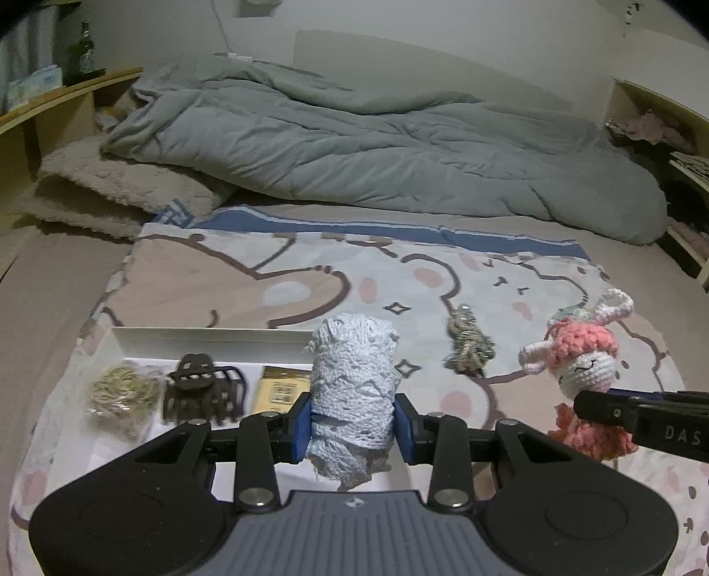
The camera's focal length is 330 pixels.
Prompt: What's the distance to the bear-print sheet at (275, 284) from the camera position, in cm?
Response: 46.1 cm

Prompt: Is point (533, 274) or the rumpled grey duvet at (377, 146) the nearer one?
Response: Point (533, 274)

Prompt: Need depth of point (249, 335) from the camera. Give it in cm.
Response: 34.2 cm

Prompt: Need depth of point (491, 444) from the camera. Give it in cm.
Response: 9.3 cm

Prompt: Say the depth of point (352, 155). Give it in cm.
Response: 66.0 cm

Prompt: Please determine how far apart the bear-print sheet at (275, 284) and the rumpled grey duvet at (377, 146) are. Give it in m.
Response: 0.464 m

